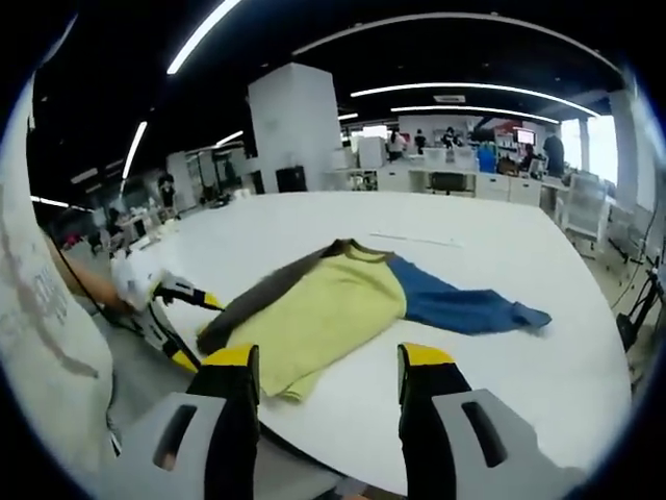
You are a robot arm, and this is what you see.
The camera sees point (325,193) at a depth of 55 in.
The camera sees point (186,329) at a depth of 15 in.
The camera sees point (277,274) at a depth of 19 in.
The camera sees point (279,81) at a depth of 101 in.
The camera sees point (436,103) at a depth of 197 in.
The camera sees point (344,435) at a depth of 7 in.
